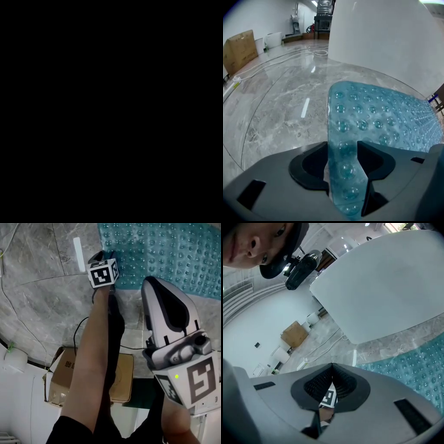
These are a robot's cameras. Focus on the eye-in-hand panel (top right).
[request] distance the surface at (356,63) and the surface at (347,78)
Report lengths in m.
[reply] Just about 0.187 meters.
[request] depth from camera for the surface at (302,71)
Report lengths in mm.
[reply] It's roughly 228 millimeters from the lens.
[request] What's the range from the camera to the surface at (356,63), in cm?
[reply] I'd say 30.6 centimeters.
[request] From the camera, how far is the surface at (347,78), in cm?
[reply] The camera is 22.4 centimeters from the surface at (347,78).
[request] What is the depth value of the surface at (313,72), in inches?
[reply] 9.0 inches or so.
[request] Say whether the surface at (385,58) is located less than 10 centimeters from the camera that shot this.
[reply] No.
